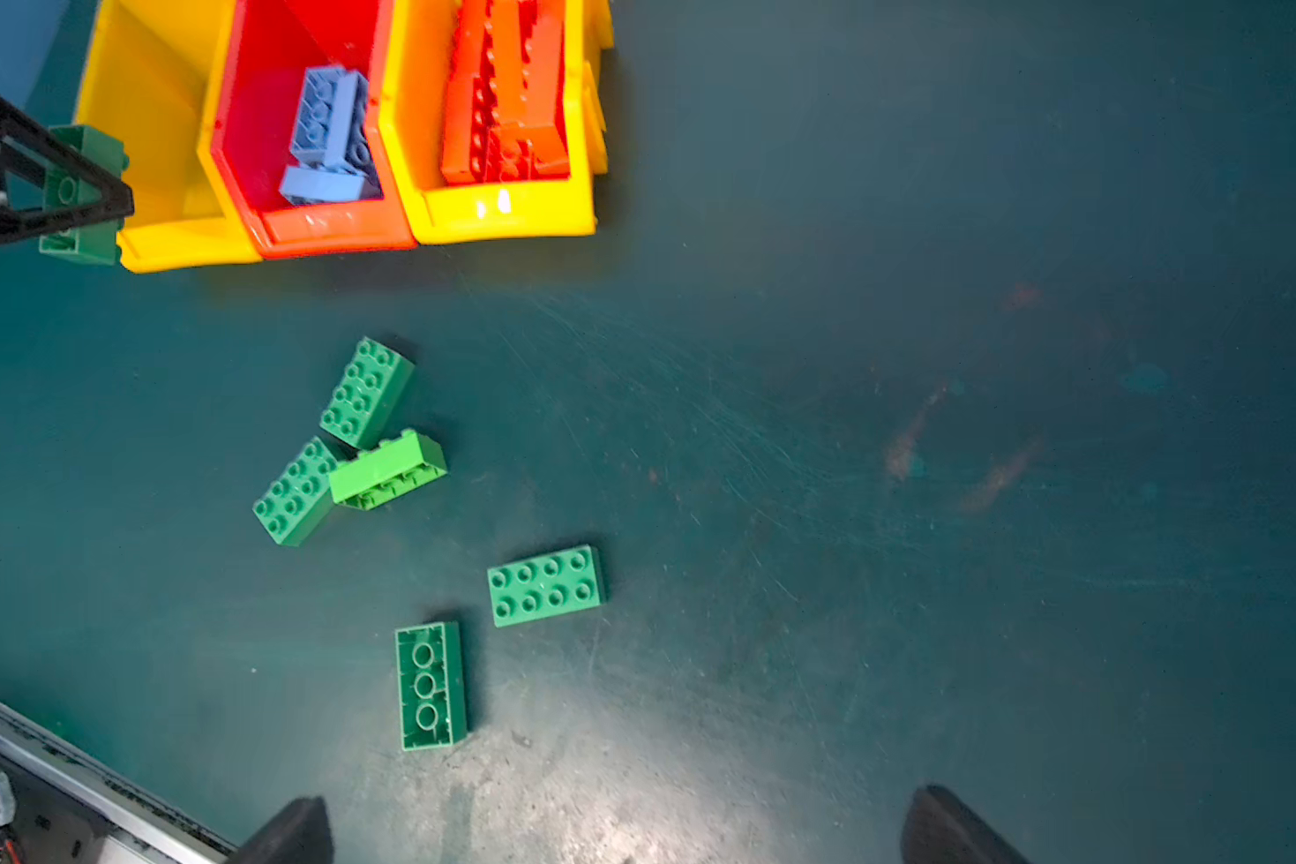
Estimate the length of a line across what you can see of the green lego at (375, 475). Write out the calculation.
Real size ≈ 7.1 cm
Edges: (333, 495), (439, 445)
Apparent size = √((439 - 333)² + (495 - 445)²) = 117 px
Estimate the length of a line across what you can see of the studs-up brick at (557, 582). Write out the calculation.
Real size ≈ 6.6 cm
Edges: (491, 597), (601, 573)
Apparent size = √((601 - 491)² + (597 - 573)²) = 113 px
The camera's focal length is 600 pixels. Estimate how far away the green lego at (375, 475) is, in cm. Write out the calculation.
Depth = focal length · real size / apparent size = 600 · 7.1 / 117 = 36.4 cm
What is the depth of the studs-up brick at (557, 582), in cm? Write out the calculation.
Depth = focal length · real size / apparent size = 600 · 6.6 / 113 = 35.0 cm
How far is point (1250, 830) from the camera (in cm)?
26.3
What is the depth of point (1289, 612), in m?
0.272
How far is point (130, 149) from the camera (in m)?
0.424
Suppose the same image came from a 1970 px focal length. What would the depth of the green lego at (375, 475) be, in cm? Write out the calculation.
Depth = focal length · real size / apparent size = 1970 · 7.1 / 117 = 119.5 cm
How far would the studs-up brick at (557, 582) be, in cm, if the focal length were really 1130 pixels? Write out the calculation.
Depth = focal length · real size / apparent size = 1130 · 6.6 / 113 = 66.0 cm
